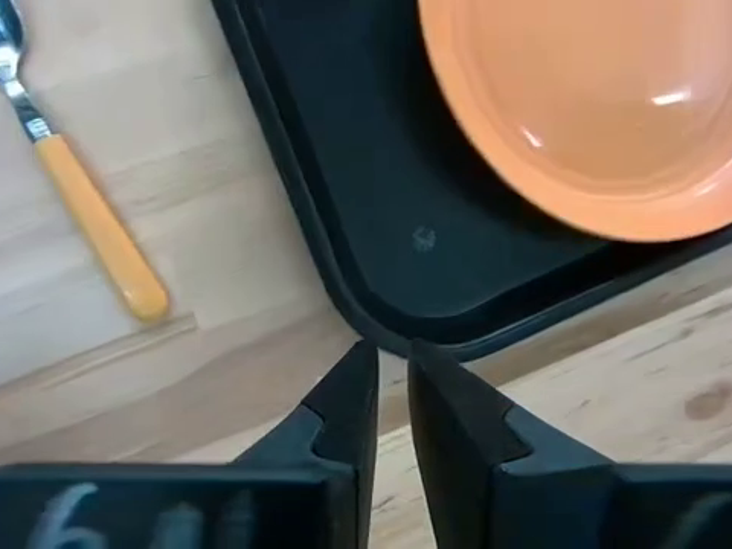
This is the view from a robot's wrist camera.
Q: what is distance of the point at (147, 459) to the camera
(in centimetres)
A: 25.1 cm
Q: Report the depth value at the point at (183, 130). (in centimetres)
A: 24.4 cm
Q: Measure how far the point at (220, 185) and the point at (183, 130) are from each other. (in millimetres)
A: 32 mm
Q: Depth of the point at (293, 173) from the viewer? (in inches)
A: 9.5 in
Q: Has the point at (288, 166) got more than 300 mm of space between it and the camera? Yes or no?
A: No
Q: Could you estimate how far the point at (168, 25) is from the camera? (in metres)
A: 0.239 m
